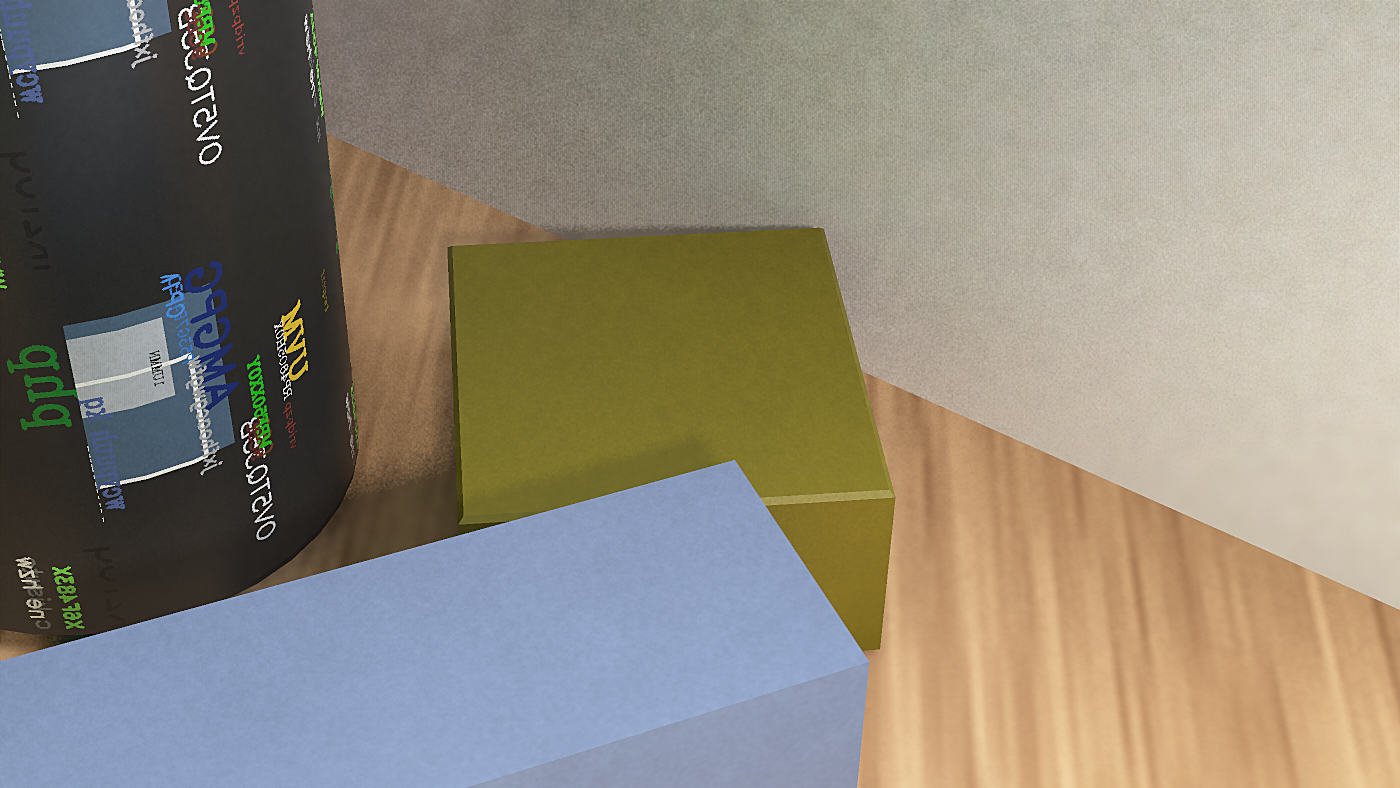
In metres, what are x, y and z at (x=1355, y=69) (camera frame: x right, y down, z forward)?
(0.074, -0.037, 0.248)

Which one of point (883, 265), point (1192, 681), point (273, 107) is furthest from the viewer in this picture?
point (883, 265)

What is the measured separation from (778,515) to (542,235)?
0.100 meters

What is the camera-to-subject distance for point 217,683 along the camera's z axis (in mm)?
213

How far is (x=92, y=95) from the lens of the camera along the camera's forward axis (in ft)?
0.742

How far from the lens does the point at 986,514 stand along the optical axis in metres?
0.297

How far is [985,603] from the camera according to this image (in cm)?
28.4

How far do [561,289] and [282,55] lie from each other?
0.189 feet

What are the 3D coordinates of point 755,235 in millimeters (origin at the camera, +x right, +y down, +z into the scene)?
(8, -22, 300)

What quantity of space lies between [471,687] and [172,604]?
2.88 inches

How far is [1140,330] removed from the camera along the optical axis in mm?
286

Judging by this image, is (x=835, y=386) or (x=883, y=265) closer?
(x=835, y=386)

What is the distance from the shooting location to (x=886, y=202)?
11.84 inches

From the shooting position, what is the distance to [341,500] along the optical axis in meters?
0.291

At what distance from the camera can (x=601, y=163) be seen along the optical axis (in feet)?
1.085

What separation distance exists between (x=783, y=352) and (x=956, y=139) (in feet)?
0.121

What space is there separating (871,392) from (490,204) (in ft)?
0.243

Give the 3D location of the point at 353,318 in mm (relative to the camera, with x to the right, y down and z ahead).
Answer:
(-52, -11, 328)

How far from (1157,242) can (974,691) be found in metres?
0.061

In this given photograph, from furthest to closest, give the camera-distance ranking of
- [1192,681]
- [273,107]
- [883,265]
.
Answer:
1. [883,265]
2. [1192,681]
3. [273,107]

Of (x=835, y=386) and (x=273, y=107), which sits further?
(x=835, y=386)

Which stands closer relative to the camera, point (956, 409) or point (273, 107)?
point (273, 107)

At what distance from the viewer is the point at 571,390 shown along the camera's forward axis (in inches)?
10.76
